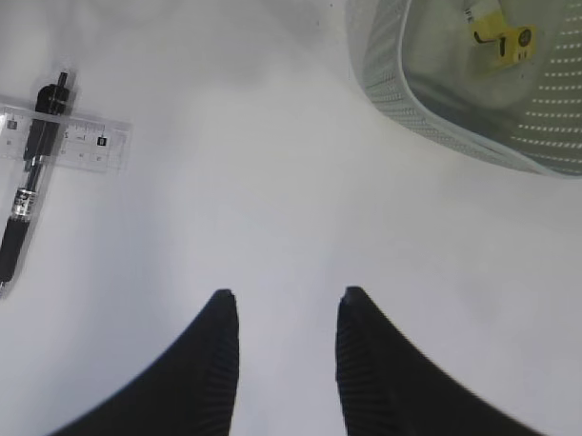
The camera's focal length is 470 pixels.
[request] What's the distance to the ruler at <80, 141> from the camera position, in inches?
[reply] Roughly 11.2 in from the viewpoint.
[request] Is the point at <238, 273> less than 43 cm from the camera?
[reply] Yes
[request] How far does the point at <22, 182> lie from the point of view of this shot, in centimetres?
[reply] 28.6 cm from the camera.
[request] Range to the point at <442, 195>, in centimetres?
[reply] 34.5 cm.
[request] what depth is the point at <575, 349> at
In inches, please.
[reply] About 15.0 in from the camera.
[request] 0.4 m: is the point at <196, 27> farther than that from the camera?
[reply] No
